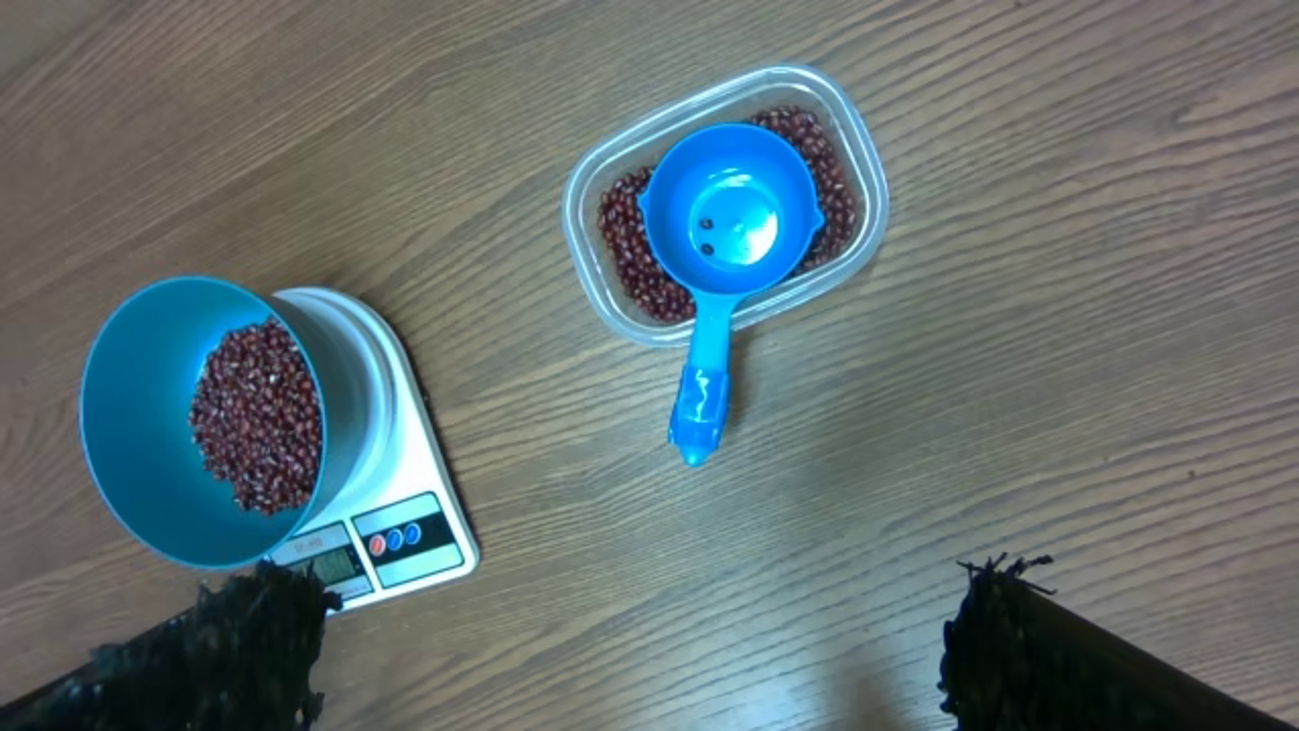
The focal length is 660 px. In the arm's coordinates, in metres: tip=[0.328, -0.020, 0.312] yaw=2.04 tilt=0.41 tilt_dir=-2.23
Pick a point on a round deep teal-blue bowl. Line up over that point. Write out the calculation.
Round deep teal-blue bowl: pixel (169, 500)
Spot straight below the gripper: (740, 386)
Error right in the image ≈ -0.349 m
Error up in the image ≈ -0.072 m
Image right, in the arm's axes = (cos(yaw), sin(yaw)) = (cos(2.04), sin(2.04)) = (-0.452, 0.892)
Image up, in the arm's axes = (-sin(yaw), cos(yaw)) = (-0.892, -0.452)
Move = error right × image right + error up × image up = -0.349 × (-0.452, 0.892) + (-0.072) × (-0.892, -0.452) = (0.222, -0.279) m
New position = tip + move = (0.328, -0.020) + (0.222, -0.279) = (0.550, -0.299) m
Distance to move = √(0.222² + (-0.279)²) = 0.357 m
Lined up before the move (within 0.02 m)? 0.357 ≥ 0.02, so no
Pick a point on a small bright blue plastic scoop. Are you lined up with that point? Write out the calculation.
Small bright blue plastic scoop: pixel (727, 202)
Spot straight below the gripper: (740, 386)
Error right in the image ≈ -0.007 m
Error up in the image ≈ 0.108 m
Image right, in the arm's axes = (cos(yaw), sin(yaw)) = (cos(2.04), sin(2.04)) = (-0.452, 0.892)
Image up, in the arm's axes = (-sin(yaw), cos(yaw)) = (-0.892, -0.452)
Move = error right × image right + error up × image up = -0.007 × (-0.452, 0.892) + 0.108 × (-0.892, -0.452) = (-0.093, -0.055) m
New position = tip + move = (0.328, -0.020) + (-0.093, -0.055) = (0.235, -0.075) m
Distance to move = √((-0.093)² + (-0.055)²) = 0.108 m
Lined up (within 0.02 m)? 0.108 ≥ 0.02, so no
